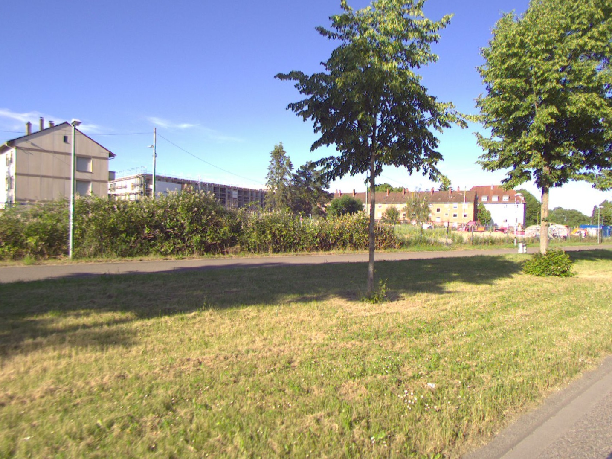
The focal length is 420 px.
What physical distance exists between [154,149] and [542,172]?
28.3 meters

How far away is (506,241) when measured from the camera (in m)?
38.2

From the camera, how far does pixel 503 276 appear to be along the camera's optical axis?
550 inches

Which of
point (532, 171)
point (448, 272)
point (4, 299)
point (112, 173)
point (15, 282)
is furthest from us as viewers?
point (112, 173)

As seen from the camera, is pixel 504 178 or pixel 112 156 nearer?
pixel 504 178

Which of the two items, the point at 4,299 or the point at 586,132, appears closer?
the point at 4,299

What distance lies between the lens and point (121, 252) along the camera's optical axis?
1511 centimetres

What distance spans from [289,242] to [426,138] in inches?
455

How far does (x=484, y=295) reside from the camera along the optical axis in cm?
994

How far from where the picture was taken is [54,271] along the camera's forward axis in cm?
1126

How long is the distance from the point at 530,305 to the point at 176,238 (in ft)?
41.3

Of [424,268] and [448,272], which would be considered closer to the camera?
[448,272]

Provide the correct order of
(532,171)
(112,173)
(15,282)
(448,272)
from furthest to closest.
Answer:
(112,173) → (532,171) → (448,272) → (15,282)

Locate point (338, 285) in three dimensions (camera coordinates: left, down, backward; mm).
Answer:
(-816, 1340, -10575)

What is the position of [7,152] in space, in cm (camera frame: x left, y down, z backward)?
(3470, -867, -4837)

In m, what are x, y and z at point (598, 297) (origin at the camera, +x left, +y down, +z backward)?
(-6.29, 1.41, -9.26)

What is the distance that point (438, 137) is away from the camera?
9632 millimetres

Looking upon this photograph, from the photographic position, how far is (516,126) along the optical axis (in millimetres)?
16878

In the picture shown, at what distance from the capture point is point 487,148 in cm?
1867

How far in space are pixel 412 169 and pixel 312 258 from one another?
8729 millimetres

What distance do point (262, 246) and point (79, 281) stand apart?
10.6 m

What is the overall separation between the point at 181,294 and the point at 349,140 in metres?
4.67

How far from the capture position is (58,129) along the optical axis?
48394 millimetres
